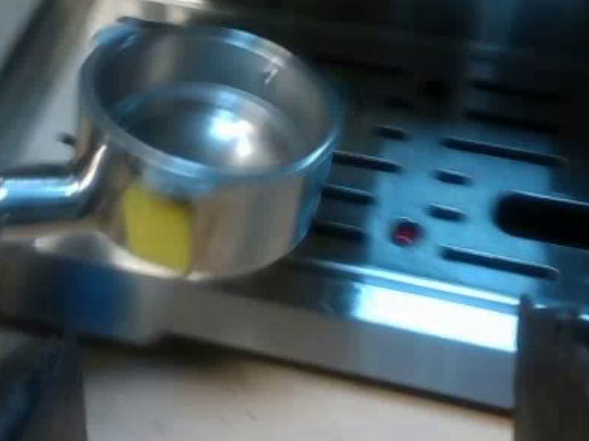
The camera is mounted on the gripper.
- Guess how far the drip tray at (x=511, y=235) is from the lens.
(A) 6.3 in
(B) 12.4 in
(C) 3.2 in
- B
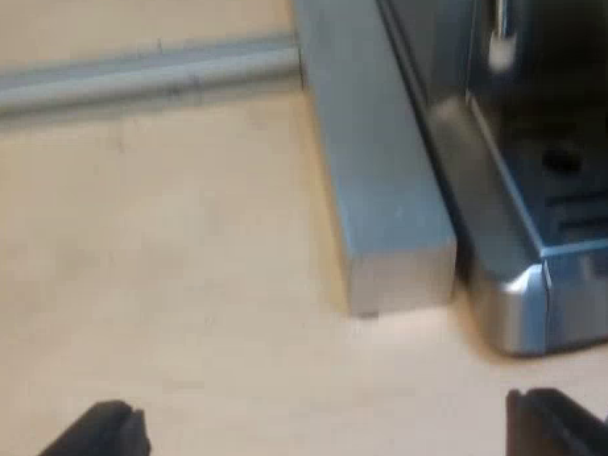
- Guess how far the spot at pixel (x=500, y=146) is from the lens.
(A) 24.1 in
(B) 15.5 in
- B
